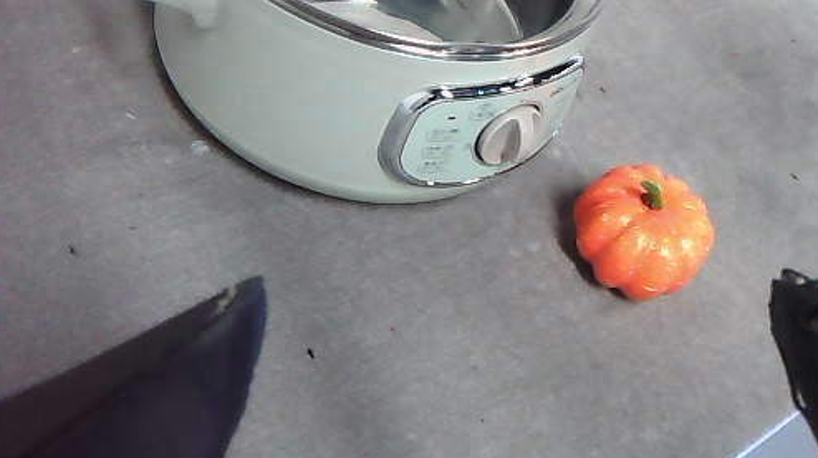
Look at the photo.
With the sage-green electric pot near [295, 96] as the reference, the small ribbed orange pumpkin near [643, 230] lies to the right in the picture.
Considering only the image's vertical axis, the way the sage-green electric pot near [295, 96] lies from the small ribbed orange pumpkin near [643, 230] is up.
